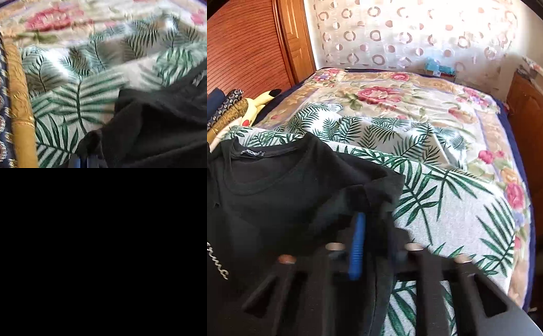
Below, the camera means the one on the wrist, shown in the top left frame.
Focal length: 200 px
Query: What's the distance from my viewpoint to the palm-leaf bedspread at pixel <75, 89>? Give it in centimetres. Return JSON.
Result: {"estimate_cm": 20.5}
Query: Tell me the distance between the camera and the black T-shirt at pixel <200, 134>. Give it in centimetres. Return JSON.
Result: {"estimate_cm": 15.4}
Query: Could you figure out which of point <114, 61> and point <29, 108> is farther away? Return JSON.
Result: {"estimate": "point <114, 61>"}
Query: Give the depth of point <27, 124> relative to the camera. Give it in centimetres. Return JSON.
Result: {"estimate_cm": 13.7}
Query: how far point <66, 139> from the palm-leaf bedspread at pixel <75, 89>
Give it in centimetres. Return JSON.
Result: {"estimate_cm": 5.6}
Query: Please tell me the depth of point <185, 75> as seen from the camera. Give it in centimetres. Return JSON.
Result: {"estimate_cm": 20.4}
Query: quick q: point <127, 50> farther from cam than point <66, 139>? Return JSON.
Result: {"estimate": true}
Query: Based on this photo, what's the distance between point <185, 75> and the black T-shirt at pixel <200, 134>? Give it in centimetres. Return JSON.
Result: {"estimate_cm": 7.2}
